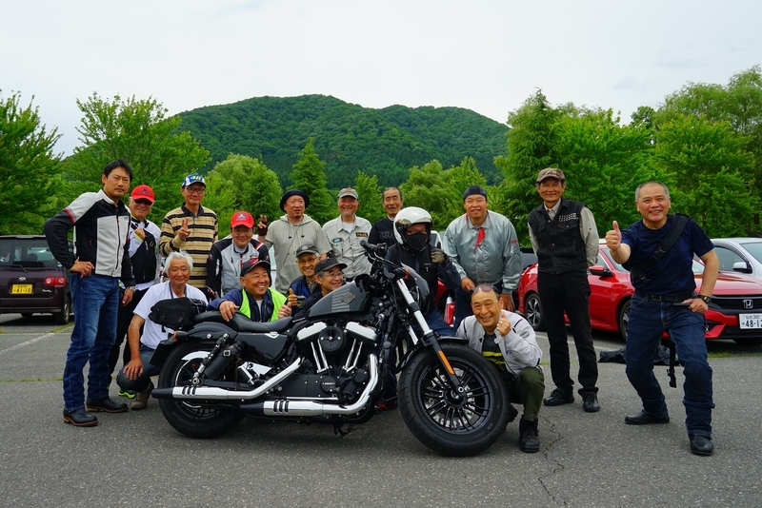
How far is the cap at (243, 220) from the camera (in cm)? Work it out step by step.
Opposite edges: (230, 219), (253, 219)
Real size ≈ 17.2 cm
Size in the image = 253 − 230 = 23 px
Focal length ≈ 510 px
Depth = focal length × real size / size in the image = 510 × 17.2 / 23 = 381.4 cm
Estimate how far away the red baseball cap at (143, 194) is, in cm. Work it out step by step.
Opposite edges: (130, 196), (154, 196)
Real size ≈ 18.6 cm
Size in the image = 154 − 130 = 24 px
Depth = focal length × real size / size in the image = 510 × 18.6 / 24 = 395.2 cm
